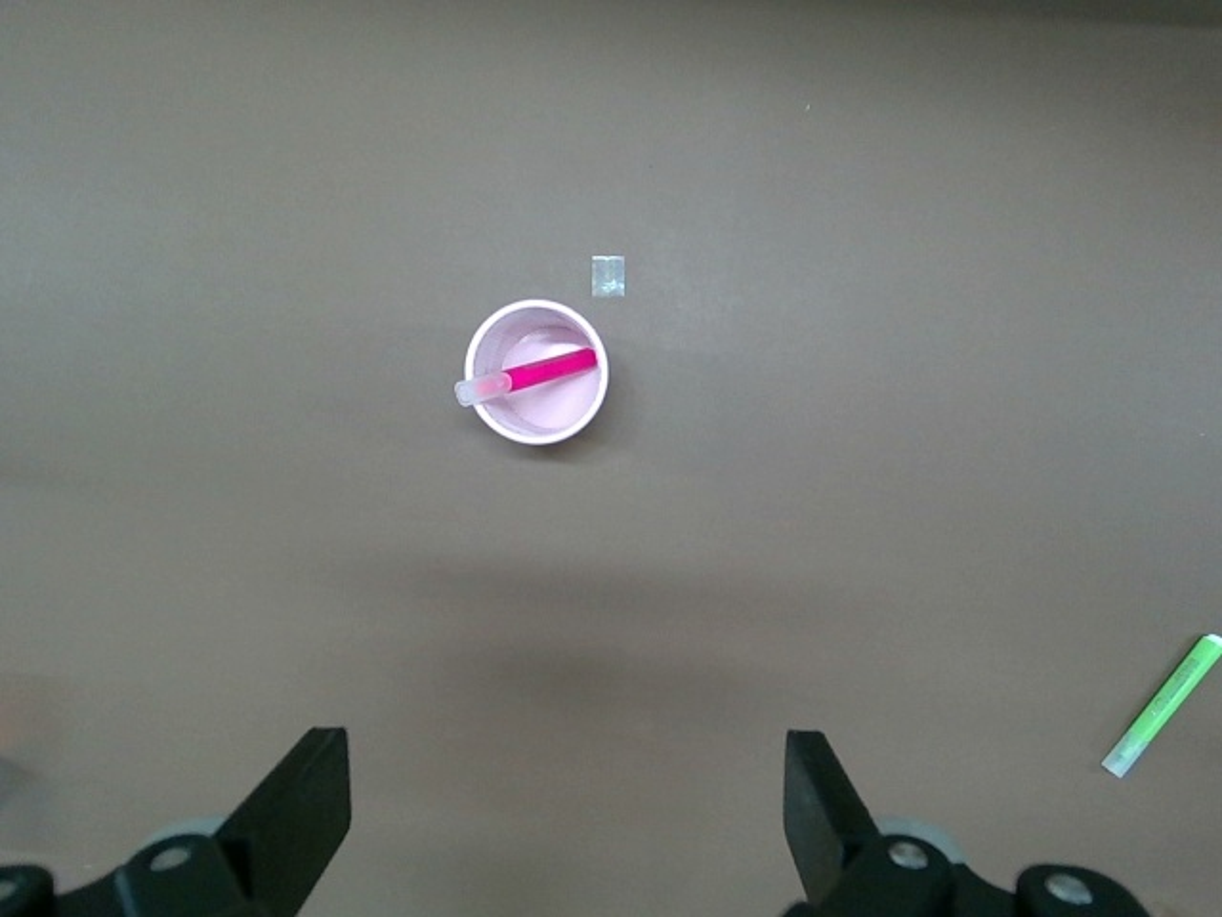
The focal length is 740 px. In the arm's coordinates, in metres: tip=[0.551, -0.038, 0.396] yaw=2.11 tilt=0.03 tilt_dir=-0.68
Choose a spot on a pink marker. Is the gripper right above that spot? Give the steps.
Pink marker: at (478, 390)
Going straight down, the gripper lands at: (620, 495)
Offset right in the image ≈ -0.084 m
Offset up in the image ≈ 0.081 m
Image right, in the arm's axes = (cos(yaw), sin(yaw)) = (cos(2.11), sin(2.11)) = (-0.513, 0.858)
Image up, in the arm's axes = (-sin(yaw), cos(yaw)) = (-0.858, -0.513)
Move = offset right · image right + offset up · image up = -0.084 · (-0.513, 0.858) + 0.081 · (-0.858, -0.513) = (-0.026, -0.114) m
Goal = tip + move = (0.551, -0.038) + (-0.026, -0.114) = (0.525, -0.152) m
Length of the move = √((-0.026)² + (-0.114)²) = 0.117 m
Lined up (within 0.02 m)? 0.117 ≥ 0.02, so no
